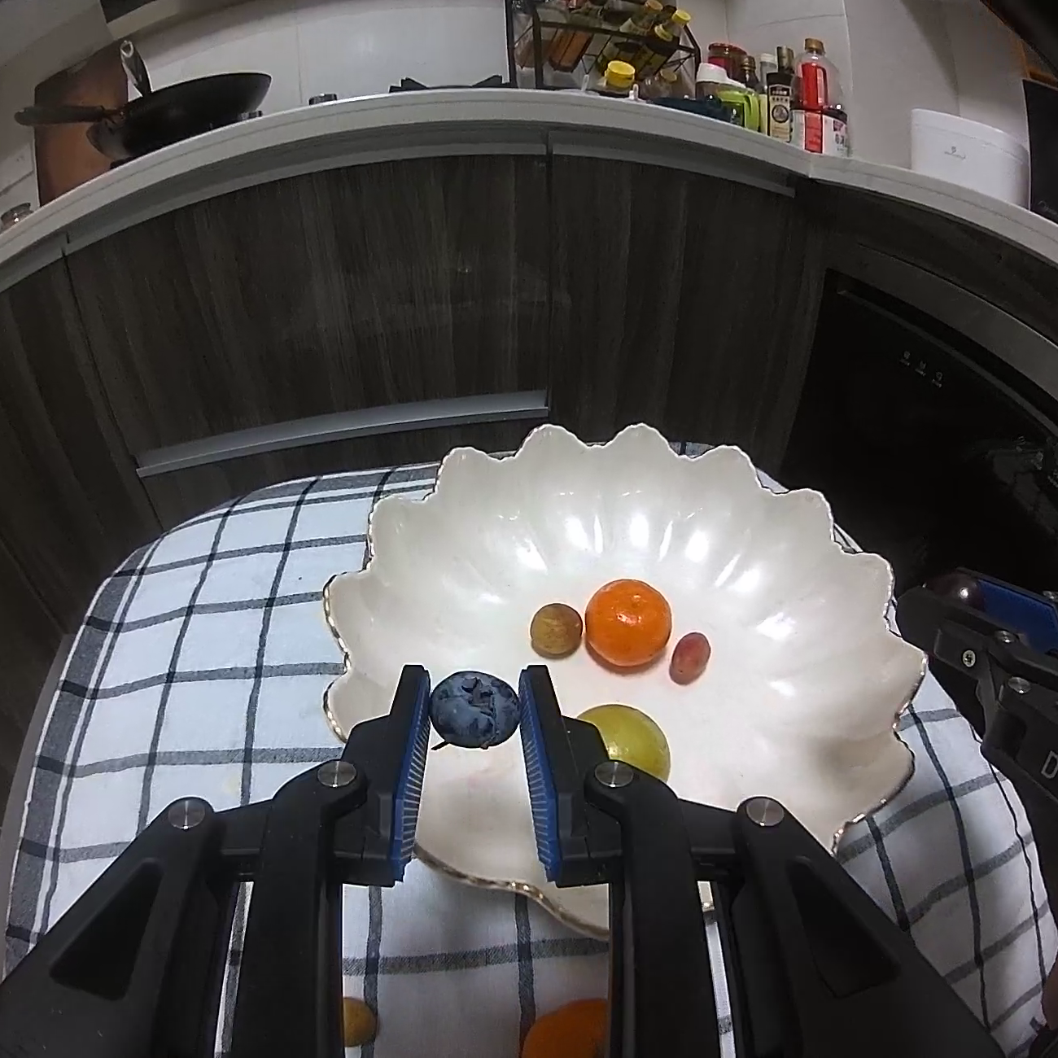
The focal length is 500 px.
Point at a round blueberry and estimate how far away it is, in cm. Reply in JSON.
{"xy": [472, 706], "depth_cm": 11.2}
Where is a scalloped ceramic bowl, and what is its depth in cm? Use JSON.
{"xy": [802, 692], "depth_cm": 21.5}
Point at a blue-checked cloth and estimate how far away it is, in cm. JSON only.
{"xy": [201, 666], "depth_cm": 26.2}
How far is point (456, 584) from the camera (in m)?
0.282
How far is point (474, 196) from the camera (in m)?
0.449
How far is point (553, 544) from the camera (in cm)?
30.8
